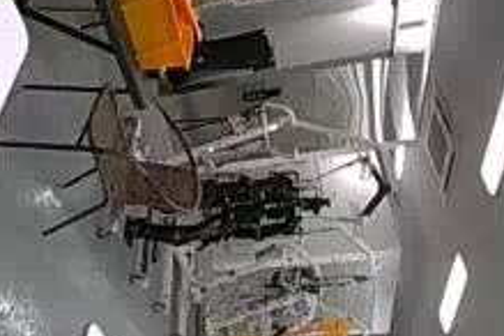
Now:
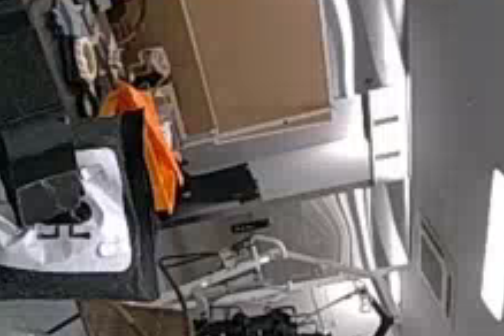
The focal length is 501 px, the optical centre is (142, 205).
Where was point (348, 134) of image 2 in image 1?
[374, 0]
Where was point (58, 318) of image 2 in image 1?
[76, 171]
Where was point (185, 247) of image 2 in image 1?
[195, 112]
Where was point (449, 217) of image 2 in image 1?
[464, 92]
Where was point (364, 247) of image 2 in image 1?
[374, 119]
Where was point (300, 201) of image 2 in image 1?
[315, 70]
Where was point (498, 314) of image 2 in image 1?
[493, 189]
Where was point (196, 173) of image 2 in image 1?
[212, 38]
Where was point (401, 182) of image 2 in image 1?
[421, 55]
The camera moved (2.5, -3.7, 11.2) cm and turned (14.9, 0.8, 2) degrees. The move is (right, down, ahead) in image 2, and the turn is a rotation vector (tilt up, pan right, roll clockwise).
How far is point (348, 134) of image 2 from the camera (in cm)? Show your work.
Match in image 1: (374, 0)
Lens distortion: small
With the camera's turn undone = (374, 0) rotated by (-14.9, -0.8, -2) degrees = (345, 134)
Parallax in x = 345 - 348 = -3 px, too small to triangulate
Estimated depth ≈ 512.2 cm
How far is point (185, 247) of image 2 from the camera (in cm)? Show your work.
Match in image 1: (195, 112)
Lens distortion: small
With the camera's turn undone = (195, 112) rotated by (-14.9, -0.8, -2) degrees = (186, 242)
Parallax in y = 242 - 247 = -5 px, too small to triangulate
Estimated depth ≈ 527.7 cm
